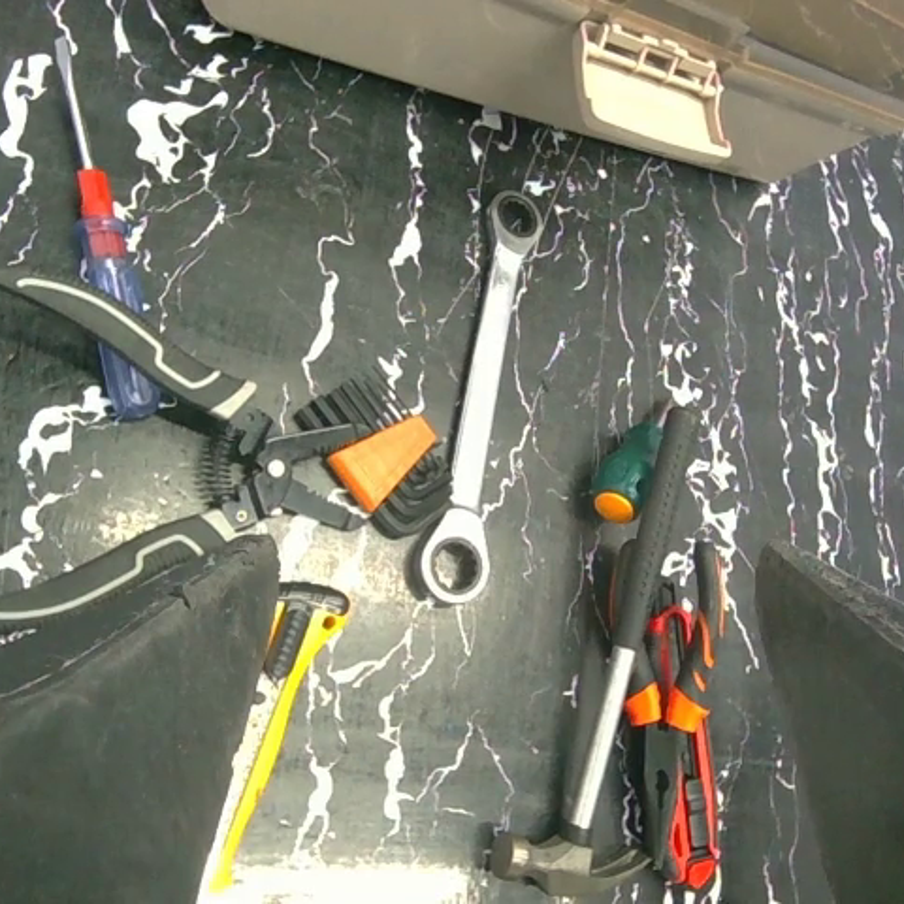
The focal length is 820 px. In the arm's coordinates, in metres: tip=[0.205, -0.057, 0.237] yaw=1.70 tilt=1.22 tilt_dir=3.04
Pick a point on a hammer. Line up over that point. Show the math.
Hammer: pixel (554, 861)
Going straight down, the gripper lands at: (226, 627)
Gap right in the image: about 0.155 m
Gap up in the image: about -0.102 m
Image right, in the arm's axes = (cos(yaw), sin(yaw)) = (cos(1.70), sin(1.70)) = (-0.129, 0.992)
Image up, in the arm's axes = (-sin(yaw), cos(yaw)) = (-0.992, -0.129)
Move = gap right * image right + gap up * image up = 0.155 * (-0.129, 0.992) + (-0.102) * (-0.992, -0.129) = (0.081, 0.167) m
Goal = tip + move = (0.205, -0.057) + (0.081, 0.167) = (0.286, 0.110) m
Length of the move = sqrt(0.081^2 + 0.167^2) = 0.186 m
Already lined up (within 0.02 m)? 0.186 >= 0.02, so no
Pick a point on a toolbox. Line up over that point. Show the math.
Toolbox: pixel (742, 85)
Going straight down, the gripper lands at: (226, 627)
Gap right in the image: about 0.222 m
Gap up in the image: about 0.297 m
Image right, in the arm's axes = (cos(yaw), sin(yaw)) = (cos(1.70), sin(1.70)) = (-0.129, 0.992)
Image up, in the arm's axes = (-sin(yaw), cos(yaw)) = (-0.992, -0.129)
Move = gap right * image right + gap up * image up = 0.222 * (-0.129, 0.992) + 0.297 * (-0.992, -0.129) = (-0.323, 0.182) m
Goal = tip + move = (0.205, -0.057) + (-0.323, 0.182) = (-0.118, 0.125) m
Length of the move = sqrt((-0.323)^2 + 0.182^2) = 0.371 m
Already lined up (within 0.02 m)? 0.371 >= 0.02, so no
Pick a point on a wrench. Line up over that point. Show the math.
Wrench: pixel (515, 217)
Going straight down, the gripper lands at: (226, 627)
Gap right in the image: about 0.134 m
Gap up in the image: about 0.235 m
Image right, in the arm's axes = (cos(yaw), sin(yaw)) = (cos(1.70), sin(1.70)) = (-0.129, 0.992)
Image up, in the arm's axes = (-sin(yaw), cos(yaw)) = (-0.992, -0.129)
Move = gap right * image right + gap up * image up = 0.134 * (-0.129, 0.992) + 0.235 * (-0.992, -0.129) = (-0.250, 0.103) m
Goal = tip + move = (0.205, -0.057) + (-0.250, 0.103) = (-0.045, 0.046) m
Length of the move = sqrt((-0.250)^2 + 0.103^2) = 0.270 m
Already lined up (within 0.02 m)? 0.270 >= 0.02, so no
